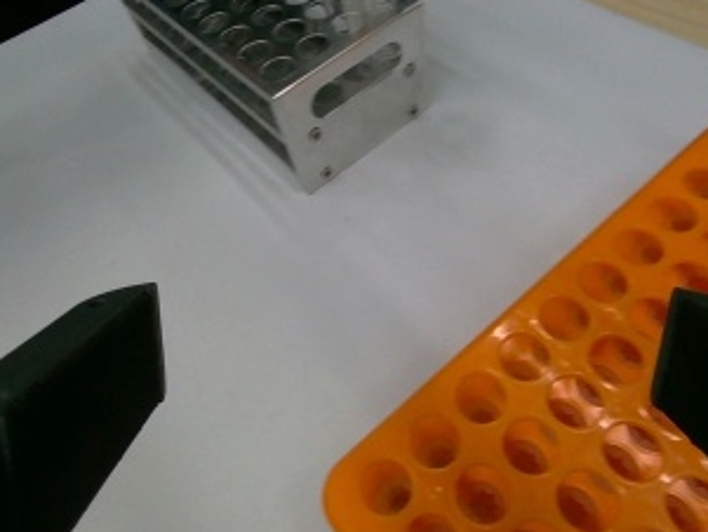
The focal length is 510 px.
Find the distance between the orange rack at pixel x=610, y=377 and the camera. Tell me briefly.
The orange rack at pixel x=610, y=377 appears at a camera distance of 17.8 centimetres.
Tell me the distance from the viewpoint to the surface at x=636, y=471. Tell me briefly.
The range from the camera to the surface at x=636, y=471 is 16.2 centimetres.
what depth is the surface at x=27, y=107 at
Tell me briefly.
From the viewpoint of this photo, the surface at x=27, y=107 is 41.8 centimetres away.
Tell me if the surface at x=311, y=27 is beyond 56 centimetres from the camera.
No.
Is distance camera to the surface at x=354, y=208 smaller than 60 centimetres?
Yes.
